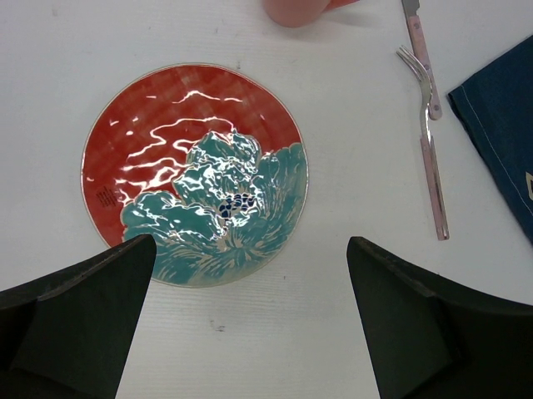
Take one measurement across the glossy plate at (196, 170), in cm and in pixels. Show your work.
Actual size: about 21.1 cm
Opposite edges: (107, 107), (286, 240)
Size in the image = sqrt((286 - 107)^2 + (240 - 107)^2) = 223 px
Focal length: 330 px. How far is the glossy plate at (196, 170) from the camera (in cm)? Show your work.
Distance from the camera = focal length * actual size / size in the image = 330 * 21.1 / 223 = 31.2 cm
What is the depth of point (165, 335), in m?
0.33
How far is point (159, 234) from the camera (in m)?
0.32
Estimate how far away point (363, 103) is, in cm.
35.0
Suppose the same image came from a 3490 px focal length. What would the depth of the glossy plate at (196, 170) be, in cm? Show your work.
Distance from the camera = focal length * actual size / size in the image = 3490 * 21.1 / 223 = 330.2 cm
